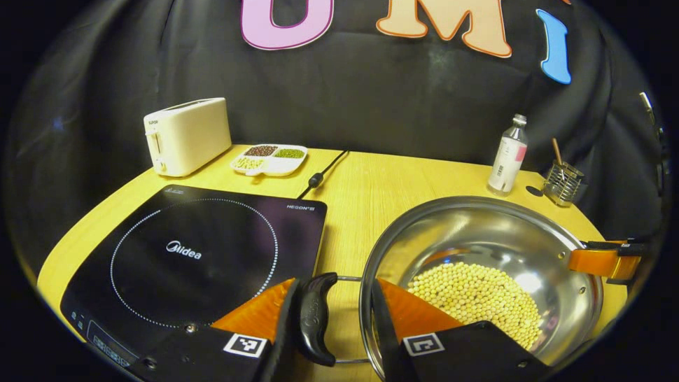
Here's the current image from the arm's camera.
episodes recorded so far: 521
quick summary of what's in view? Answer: A gripper with orange-tipped fingers is at a wooden table holding a black Midea cooktop, a metal pan of yellowish beans, a toaster, a divided tray, a bottle and a small wire holder.
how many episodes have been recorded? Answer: 521 episodes
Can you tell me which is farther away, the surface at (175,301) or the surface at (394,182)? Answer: surface at (394,182)
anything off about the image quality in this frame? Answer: It has strong fisheye distortion with dark, vignetted corners.
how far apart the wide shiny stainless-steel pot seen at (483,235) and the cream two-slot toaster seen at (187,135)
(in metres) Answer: 0.557
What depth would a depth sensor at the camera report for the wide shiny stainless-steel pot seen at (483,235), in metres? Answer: 0.225
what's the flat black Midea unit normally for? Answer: It's a cooktop, used for heating pots and pans to cook food.
